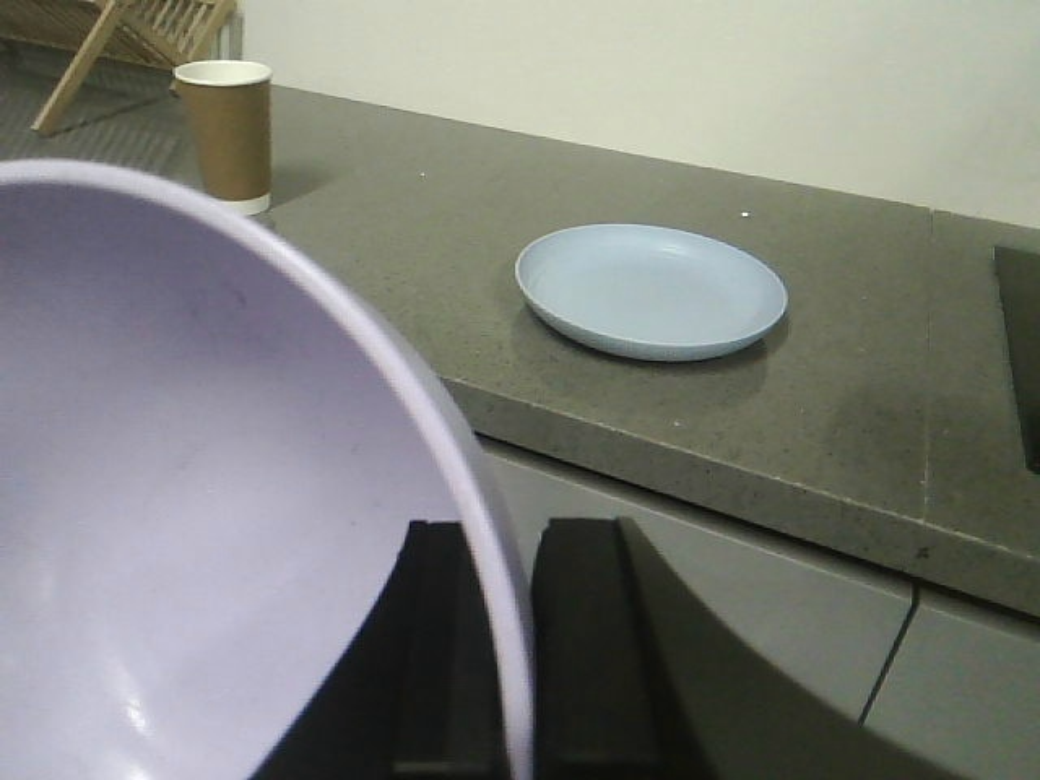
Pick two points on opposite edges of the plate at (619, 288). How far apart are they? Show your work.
True size ≈ 21.7 cm
Opposite edges: (516, 276), (783, 309)
Size in the image = √((783 - 516)² + (309 - 276)²) = 269 px
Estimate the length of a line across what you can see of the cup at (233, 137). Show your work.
True size ≈ 6.9 cm
Opposite edges: (194, 137), (270, 137)
Size in the image = 270 - 194 = 76 px
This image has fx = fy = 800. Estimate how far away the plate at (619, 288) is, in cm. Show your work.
Distance from the camera = focal length · true size / size in the image = 800 · 21.7 / 269 = 64.5 cm
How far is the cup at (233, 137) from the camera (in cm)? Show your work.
Distance from the camera = focal length · true size / size in the image = 800 · 6.9 / 76 = 72.6 cm
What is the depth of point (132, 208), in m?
0.115
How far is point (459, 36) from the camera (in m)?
1.103
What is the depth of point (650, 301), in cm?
68.9
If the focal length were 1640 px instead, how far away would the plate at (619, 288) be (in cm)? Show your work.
Distance from the camera = focal length · true size / size in the image = 1640 · 21.7 / 269 = 132.3 cm
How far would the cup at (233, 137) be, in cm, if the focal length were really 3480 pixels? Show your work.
Distance from the camera = focal length · true size / size in the image = 3480 · 6.9 / 76 = 315.9 cm
